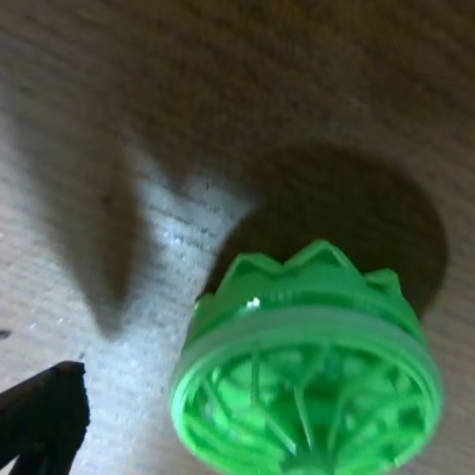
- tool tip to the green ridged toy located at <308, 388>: 20 millimetres
